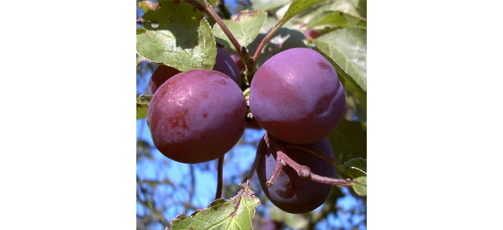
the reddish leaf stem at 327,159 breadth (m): 0.002
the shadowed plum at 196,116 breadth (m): 0.038
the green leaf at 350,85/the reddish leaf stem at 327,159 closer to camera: reddish leaf stem
